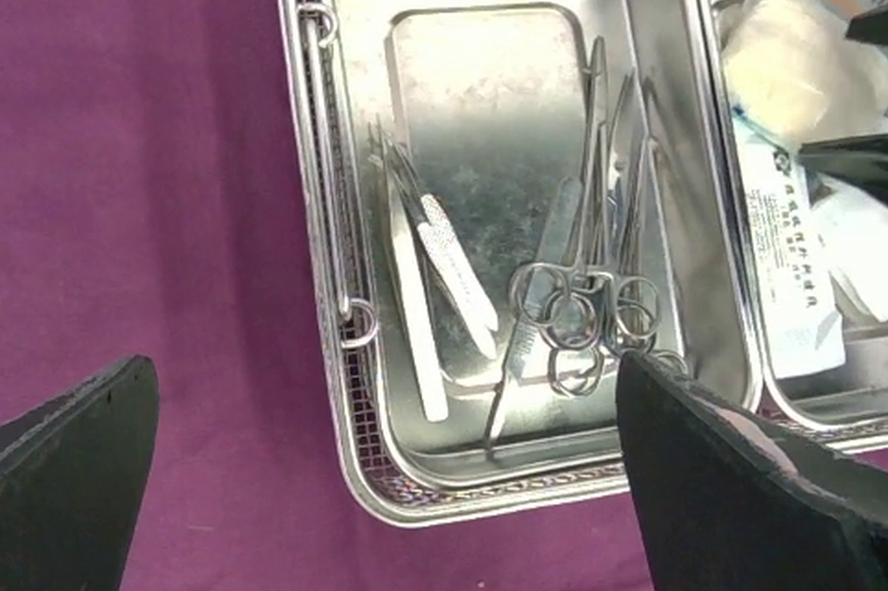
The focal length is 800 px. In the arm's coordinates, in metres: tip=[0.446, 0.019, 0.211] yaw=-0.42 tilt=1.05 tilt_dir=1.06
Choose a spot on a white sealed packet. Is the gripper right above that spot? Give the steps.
White sealed packet: at (789, 262)
Going straight down, the gripper lands at: (331, 385)
Error right in the image: about 0.217 m
Error up in the image: about 0.055 m
Image right, in the arm's axes = (cos(yaw), sin(yaw)) = (cos(-0.42), sin(-0.42)) = (0.913, -0.408)
Image up, in the arm's axes = (-sin(yaw), cos(yaw)) = (0.408, 0.913)
Move = error right * image right + error up * image up = 0.217 * (0.913, -0.408) + 0.055 * (0.408, 0.913) = (0.221, -0.038) m
New position = tip + move = (0.446, 0.019) + (0.221, -0.038) = (0.667, -0.019) m
Distance to move = sqrt(0.221^2 + (-0.038)^2) = 0.224 m
Lined up (within 0.02 m)? 0.224 >= 0.02, so no
